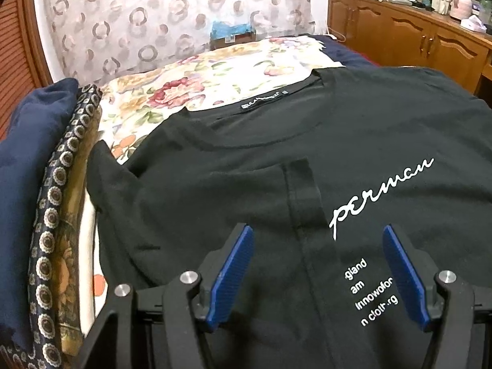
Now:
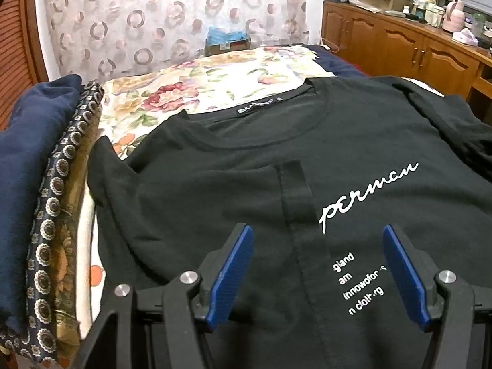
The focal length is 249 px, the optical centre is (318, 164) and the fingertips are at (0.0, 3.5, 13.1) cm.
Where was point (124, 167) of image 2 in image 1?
[122, 172]
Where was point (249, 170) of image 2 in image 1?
[253, 170]
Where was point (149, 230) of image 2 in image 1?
[150, 239]
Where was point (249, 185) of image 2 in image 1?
[253, 186]
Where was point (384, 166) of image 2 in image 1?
[398, 163]
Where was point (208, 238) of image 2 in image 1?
[211, 247]
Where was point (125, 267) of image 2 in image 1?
[127, 279]
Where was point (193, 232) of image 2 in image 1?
[195, 240]
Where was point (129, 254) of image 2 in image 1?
[130, 266]
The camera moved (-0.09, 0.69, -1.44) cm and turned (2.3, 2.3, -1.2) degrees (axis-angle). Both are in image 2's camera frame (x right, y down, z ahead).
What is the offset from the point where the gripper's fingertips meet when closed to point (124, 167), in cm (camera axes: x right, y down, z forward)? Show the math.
Same point in image 1: (122, 172)
Lens distortion: noticeable, but triangulation still works here
With the camera's turn undone = (122, 172) rotated by (-2.3, -2.3, 1.2) degrees = (105, 178)
Disparity in x = 105 − 124 = -19 px
Pixels from centre = 105 − 318 = -213 px
Depth = (focal length × move right − pixels from centre × move ahead) / disparity = (249 × (-0.09) − (-213) × (-1.44)) / (-19) = (-22.41 − 306.72) / (-19) = -329.13 / (-19) = 17.3 cm
Right of the camera ≈ -17.6 cm
Down from the camera ≈ 0.2 cm
From the fingertips = (right, down, depth) − fingertips = (-17.6, 0.2, 17.3) − (0.0, 3.5, 13.1) = (-17.6, -3.3, 4.2) cm
Is that point where the fingertips would close? no
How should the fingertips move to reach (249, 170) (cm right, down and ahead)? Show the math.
Same point in image 1: (253, 170)
Lens distortion: small
With the camera's turn undone = (253, 170) rotated by (-2.3, -2.3, 1.2) degrees = (242, 179)
Disparity in y = 179 − 170 = 9 px, too small to triangulate
Depth ≈ 20.8 cm
Right of the camera ≈ -6.0 cm
Down from the camera ≈ 0.5 cm
From the fingertips = (right, down, depth) − fingertips = (-6.0, 0.5, 20.8) − (0.0, 3.5, 13.1) = (-6.0, -3.0, 7.7) cm
Is that point where the fingertips would close? no
